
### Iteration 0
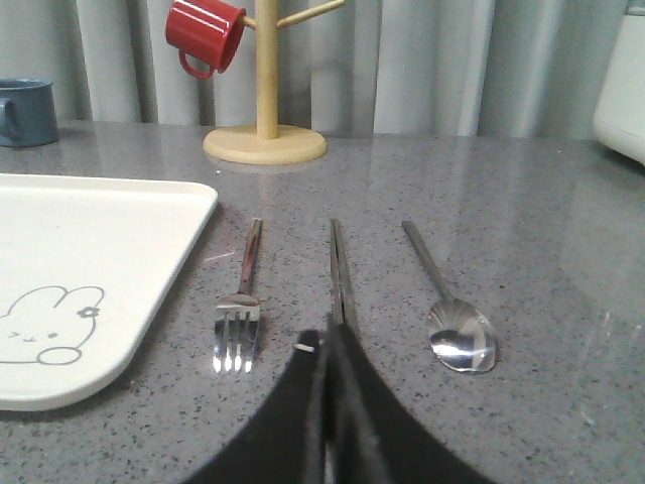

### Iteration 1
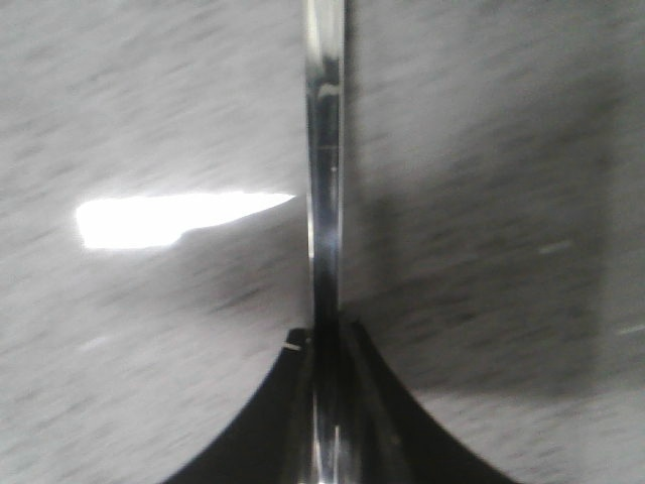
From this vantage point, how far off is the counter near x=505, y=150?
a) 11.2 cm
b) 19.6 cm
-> a) 11.2 cm
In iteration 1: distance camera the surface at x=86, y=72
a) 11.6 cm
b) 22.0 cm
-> a) 11.6 cm
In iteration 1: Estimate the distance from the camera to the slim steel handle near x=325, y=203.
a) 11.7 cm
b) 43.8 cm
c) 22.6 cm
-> a) 11.7 cm
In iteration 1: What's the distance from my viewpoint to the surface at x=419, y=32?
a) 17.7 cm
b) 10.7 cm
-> b) 10.7 cm
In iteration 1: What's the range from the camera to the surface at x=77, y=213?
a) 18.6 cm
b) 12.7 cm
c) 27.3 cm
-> b) 12.7 cm
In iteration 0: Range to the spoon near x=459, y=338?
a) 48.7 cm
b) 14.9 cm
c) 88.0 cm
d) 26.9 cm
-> d) 26.9 cm
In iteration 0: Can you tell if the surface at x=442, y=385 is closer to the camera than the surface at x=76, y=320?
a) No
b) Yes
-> b) Yes
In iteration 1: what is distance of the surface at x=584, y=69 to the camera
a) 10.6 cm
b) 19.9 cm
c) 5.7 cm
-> a) 10.6 cm
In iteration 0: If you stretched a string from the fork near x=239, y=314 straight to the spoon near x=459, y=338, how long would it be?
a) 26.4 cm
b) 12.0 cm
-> b) 12.0 cm
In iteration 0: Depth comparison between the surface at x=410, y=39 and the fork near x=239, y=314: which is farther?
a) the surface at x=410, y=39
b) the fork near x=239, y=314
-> a) the surface at x=410, y=39
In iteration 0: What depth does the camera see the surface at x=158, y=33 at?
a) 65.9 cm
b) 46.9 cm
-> a) 65.9 cm
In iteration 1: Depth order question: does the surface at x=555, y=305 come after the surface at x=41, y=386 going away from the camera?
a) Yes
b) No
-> b) No
